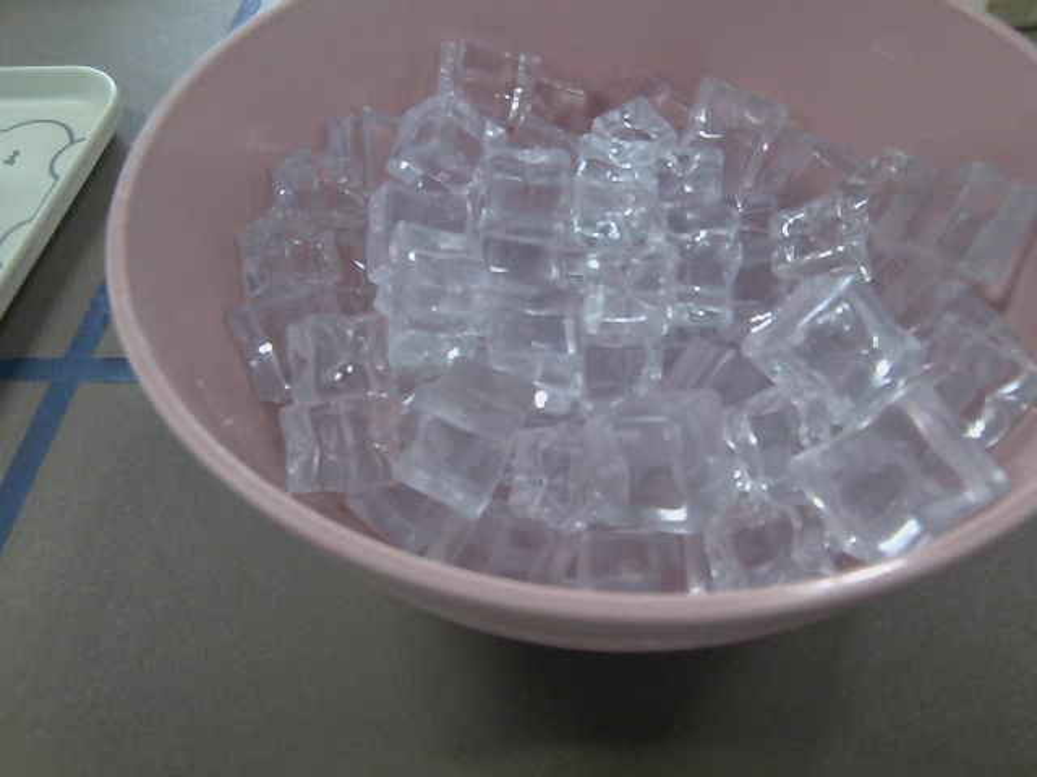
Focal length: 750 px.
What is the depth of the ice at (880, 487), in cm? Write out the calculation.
Actual span ≈ 2.7 cm
Edge pixels: (825, 522), (962, 437)
Apparent span = √((962 − 825)² + (522 − 437)²) = 161 px
Distance from the camera = focal length × actual span / apparent span = 750 × 2.7 / 161 = 12.6 cm
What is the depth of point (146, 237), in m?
0.151
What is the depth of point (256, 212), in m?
0.192
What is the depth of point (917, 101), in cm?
19.0
